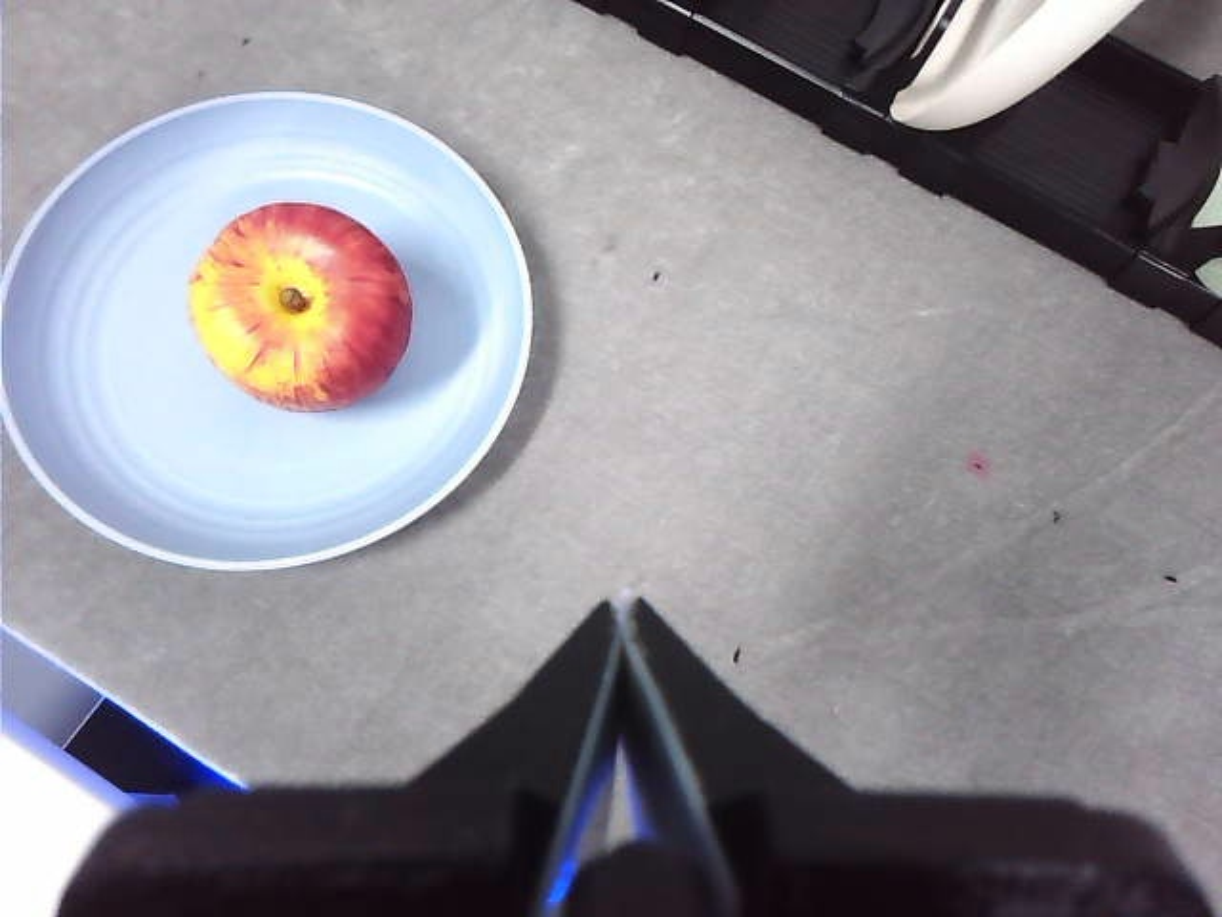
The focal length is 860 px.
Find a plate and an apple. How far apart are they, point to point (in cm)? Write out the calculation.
Plate: at (193, 472), depth ≈ 32.9 cm
Apple: at (298, 295), depth ≈ 29.6 cm
Gap across the image ≈ 8.1 cm
Depth gap = 32.9 − 29.6 = 3.3 cm
Straight-line distance = √(gap across the image² + depth gap²) = √(8.1² + 3.3²) = 8.7 cm
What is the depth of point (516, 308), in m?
0.35
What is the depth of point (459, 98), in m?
0.39
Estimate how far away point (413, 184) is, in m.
0.37
